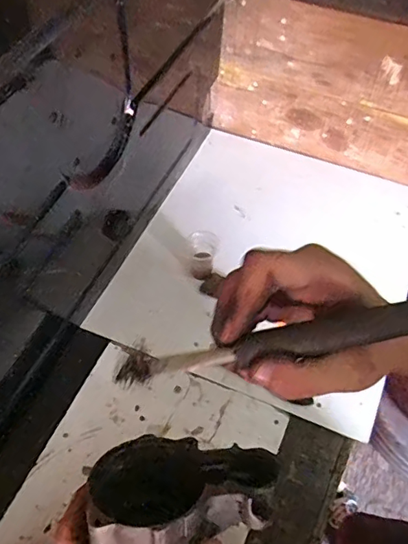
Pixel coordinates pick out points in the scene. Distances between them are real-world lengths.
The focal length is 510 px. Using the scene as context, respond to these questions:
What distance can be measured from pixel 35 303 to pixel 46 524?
0.38m

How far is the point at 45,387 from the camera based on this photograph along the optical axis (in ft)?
3.04

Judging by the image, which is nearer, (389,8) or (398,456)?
(389,8)

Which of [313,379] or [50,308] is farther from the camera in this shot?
[50,308]

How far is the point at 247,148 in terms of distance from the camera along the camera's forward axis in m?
1.27

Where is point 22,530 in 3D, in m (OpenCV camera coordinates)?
(-0.281, 0.401, 0.773)

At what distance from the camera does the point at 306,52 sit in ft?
3.40

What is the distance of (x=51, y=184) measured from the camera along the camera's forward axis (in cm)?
88.1

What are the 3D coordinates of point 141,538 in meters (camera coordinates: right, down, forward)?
(-0.035, 0.148, 0.277)

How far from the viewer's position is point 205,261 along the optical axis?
99.5 centimetres

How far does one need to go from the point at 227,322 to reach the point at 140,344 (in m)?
0.72

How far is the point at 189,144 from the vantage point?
4.195 feet

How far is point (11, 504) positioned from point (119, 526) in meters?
0.63

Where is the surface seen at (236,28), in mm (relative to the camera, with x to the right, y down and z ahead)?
(65, -502, 1064)

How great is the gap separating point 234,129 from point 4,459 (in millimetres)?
880

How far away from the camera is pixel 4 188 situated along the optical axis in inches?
34.20

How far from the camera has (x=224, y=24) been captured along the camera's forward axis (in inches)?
42.04

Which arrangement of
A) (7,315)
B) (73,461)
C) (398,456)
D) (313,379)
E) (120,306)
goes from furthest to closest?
(398,456)
(120,306)
(7,315)
(73,461)
(313,379)

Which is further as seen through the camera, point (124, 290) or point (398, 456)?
point (398, 456)

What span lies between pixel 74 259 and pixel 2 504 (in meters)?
0.43

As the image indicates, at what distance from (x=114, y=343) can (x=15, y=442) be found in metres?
0.24

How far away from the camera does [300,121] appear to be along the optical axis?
1.17 metres

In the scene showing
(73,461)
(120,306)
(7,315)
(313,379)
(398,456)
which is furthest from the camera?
(398,456)
